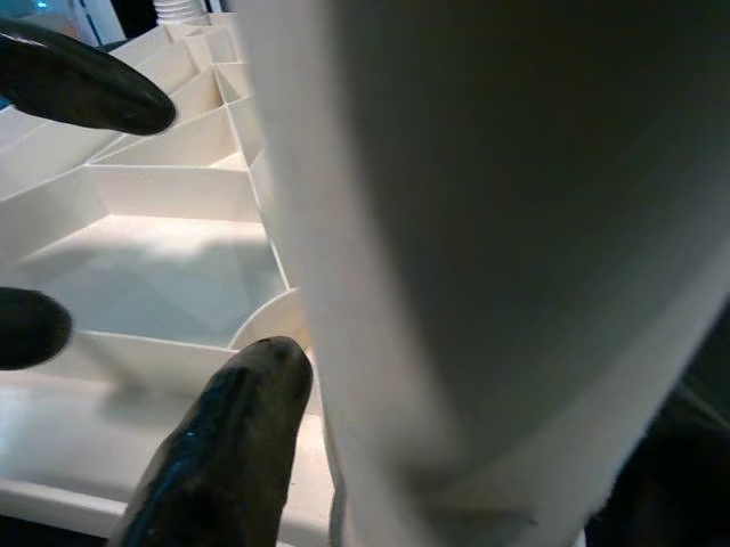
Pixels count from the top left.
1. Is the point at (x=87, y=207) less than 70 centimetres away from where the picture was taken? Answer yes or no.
Yes.
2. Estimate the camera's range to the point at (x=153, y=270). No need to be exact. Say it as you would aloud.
Twenty-three centimetres.
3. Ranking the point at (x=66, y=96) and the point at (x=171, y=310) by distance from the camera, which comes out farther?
The point at (x=171, y=310).
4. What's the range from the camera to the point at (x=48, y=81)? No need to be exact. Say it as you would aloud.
Thirteen centimetres.
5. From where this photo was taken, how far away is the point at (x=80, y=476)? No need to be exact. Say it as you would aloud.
Fifteen centimetres.
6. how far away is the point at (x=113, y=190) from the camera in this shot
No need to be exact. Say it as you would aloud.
Twenty-seven centimetres.
